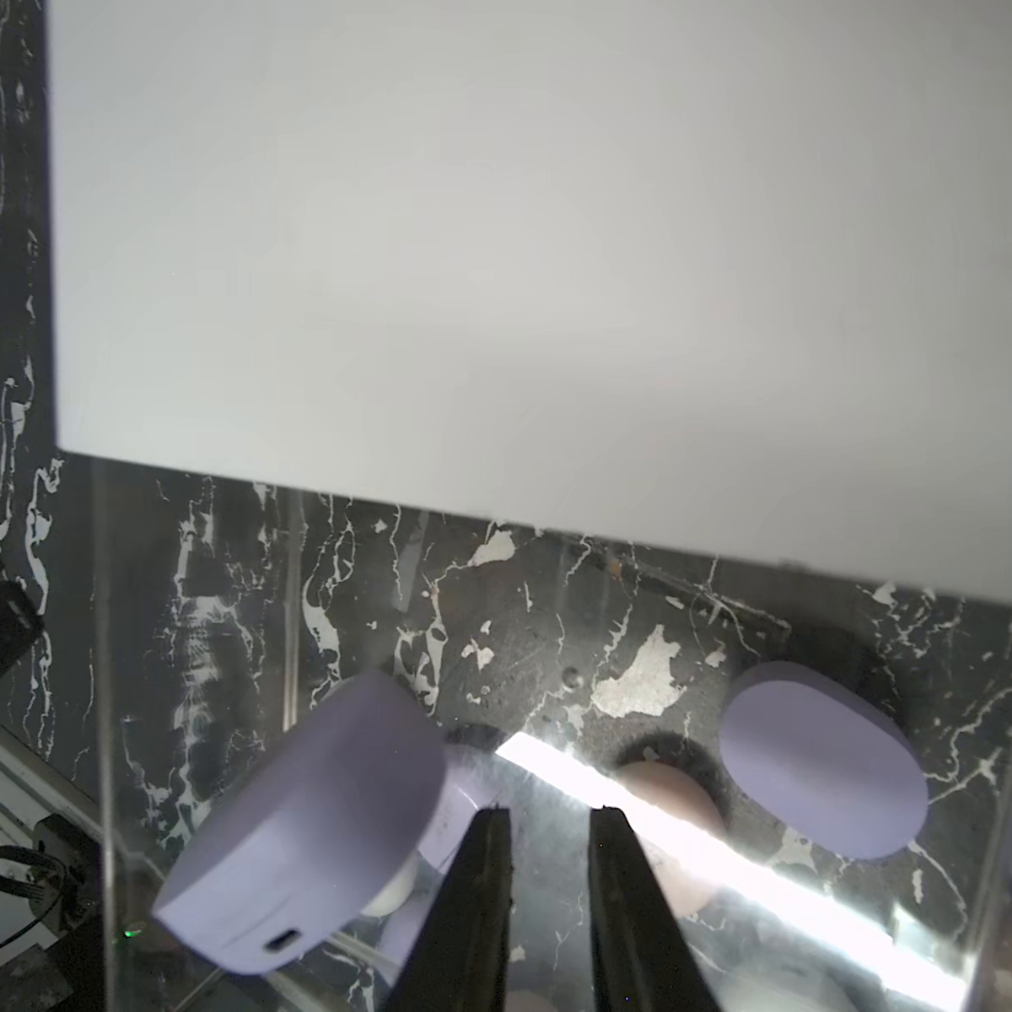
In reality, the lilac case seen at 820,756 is 4.2 cm wide.
